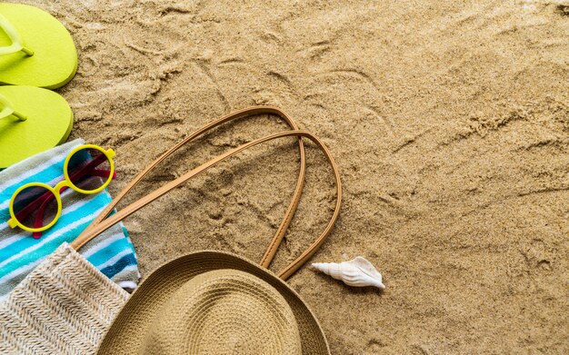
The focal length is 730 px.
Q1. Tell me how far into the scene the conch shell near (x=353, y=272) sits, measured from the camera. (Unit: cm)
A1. ~79.4 cm.

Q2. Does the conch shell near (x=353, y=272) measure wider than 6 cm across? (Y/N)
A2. N.

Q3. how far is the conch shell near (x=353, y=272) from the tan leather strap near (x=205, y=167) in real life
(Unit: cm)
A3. ~19.8 cm.

